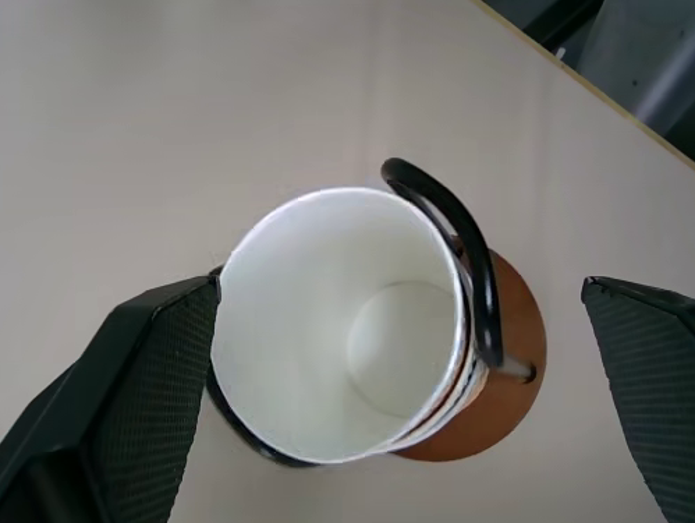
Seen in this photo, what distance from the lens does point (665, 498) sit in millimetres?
80

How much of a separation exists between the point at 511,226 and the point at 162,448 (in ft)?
0.701

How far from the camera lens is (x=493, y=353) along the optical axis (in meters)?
0.161

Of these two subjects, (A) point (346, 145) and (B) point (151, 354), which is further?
(A) point (346, 145)

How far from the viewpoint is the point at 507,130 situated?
0.270 m

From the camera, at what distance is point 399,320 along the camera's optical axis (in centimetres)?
24.9

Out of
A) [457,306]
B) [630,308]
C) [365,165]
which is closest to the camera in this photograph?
[630,308]

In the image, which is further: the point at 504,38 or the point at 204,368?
the point at 504,38

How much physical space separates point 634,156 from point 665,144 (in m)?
0.014

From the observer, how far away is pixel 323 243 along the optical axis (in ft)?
0.624

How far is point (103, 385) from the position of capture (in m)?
0.062

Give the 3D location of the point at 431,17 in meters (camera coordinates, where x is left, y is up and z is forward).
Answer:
(-0.046, 0.135, 0.300)

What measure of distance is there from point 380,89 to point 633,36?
20.8 centimetres

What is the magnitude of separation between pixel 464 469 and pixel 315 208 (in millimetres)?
143

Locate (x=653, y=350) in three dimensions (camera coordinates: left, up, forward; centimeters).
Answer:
(-4.6, -1.3, 8.2)

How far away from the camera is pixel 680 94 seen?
0.382m

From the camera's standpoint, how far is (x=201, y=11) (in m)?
0.363

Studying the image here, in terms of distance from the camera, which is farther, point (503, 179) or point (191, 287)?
point (503, 179)

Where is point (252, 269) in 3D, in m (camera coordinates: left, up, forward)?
(0.030, -0.003, 0.172)

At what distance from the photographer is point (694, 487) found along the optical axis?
0.073m

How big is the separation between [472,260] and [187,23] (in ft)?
0.970

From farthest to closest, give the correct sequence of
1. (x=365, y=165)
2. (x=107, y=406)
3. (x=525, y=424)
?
(x=365, y=165) > (x=525, y=424) > (x=107, y=406)
